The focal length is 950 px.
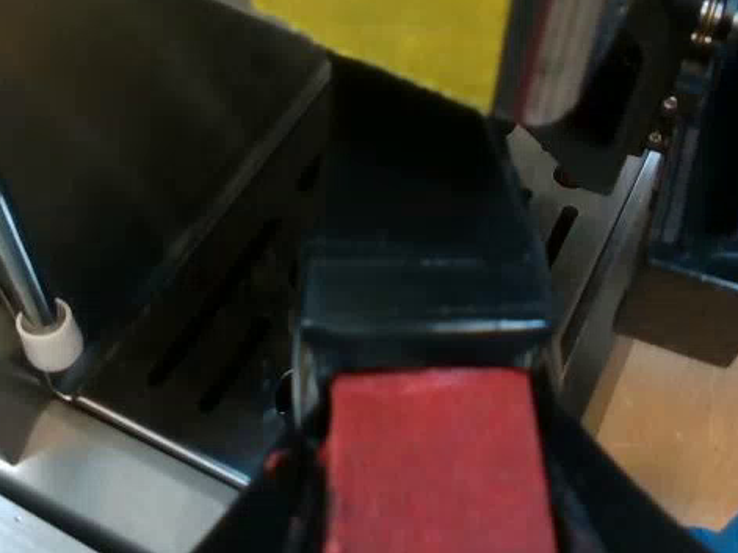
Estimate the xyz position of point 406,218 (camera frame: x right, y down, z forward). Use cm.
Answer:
(0.4, -0.6, 9.8)

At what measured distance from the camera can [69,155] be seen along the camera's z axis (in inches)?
8.48

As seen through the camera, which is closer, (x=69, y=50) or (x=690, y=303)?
(x=690, y=303)

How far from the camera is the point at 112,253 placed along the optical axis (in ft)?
0.818

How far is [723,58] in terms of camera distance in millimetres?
148

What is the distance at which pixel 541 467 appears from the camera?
8.6 cm

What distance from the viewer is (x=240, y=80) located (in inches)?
11.01

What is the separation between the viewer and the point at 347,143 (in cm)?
10.6

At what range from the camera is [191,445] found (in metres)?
0.246

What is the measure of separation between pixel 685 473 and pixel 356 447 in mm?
254

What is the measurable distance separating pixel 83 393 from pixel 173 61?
89 millimetres

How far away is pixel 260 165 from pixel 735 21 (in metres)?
0.183

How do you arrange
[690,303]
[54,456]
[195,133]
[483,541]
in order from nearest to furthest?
[483,541] < [690,303] < [54,456] < [195,133]

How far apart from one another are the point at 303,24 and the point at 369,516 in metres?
0.046

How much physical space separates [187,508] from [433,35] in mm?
180

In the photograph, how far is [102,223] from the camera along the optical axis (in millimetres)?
240

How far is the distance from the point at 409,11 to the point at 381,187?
0.022m

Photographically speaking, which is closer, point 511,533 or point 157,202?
point 511,533

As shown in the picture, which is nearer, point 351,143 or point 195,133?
point 351,143

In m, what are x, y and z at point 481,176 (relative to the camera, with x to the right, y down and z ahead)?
(0.012, -0.011, 0.104)

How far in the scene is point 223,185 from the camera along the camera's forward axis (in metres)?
0.294

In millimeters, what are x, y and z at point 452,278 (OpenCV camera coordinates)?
(8, 0, 92)

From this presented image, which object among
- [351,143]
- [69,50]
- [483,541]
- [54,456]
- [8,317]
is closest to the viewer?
[483,541]
